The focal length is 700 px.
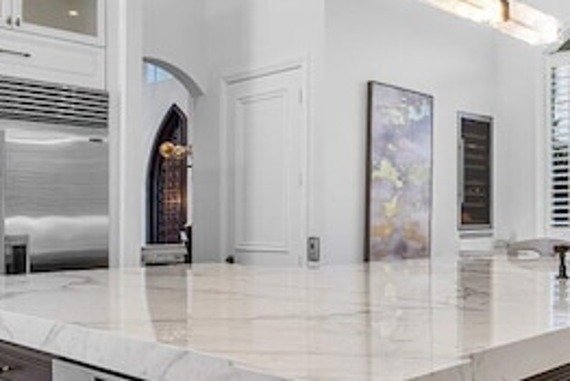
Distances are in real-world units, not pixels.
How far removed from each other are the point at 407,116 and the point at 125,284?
3576 millimetres

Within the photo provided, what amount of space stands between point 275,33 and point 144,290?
344 centimetres

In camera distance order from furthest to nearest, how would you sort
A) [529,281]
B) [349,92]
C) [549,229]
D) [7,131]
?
[549,229] > [349,92] > [7,131] > [529,281]

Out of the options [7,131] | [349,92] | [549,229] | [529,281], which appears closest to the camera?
[529,281]

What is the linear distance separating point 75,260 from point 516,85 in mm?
4140

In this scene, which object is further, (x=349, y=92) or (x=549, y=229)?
(x=549, y=229)

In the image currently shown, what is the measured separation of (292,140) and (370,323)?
3.72 metres

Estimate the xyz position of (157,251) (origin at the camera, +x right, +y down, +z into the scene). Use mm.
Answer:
(-831, 421, 4827)

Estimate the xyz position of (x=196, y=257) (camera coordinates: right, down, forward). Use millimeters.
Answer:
(-666, 540, 5586)

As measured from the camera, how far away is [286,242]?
5047 millimetres

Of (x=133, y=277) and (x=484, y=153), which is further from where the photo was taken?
(x=484, y=153)

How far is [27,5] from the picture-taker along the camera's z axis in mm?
4133

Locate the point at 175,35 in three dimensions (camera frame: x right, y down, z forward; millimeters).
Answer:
(-801, -1148, 5581)

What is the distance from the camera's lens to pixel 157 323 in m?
1.45

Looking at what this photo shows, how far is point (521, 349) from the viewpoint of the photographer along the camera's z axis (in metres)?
1.14

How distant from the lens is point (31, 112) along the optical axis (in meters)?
4.05

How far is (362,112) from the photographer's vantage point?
16.9ft

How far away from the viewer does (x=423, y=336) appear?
1.23m

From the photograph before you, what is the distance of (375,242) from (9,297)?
11.4ft

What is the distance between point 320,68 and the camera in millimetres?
4875

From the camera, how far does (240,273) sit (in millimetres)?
2713

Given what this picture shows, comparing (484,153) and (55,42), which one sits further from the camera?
(484,153)

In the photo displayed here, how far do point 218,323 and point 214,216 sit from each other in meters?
4.25
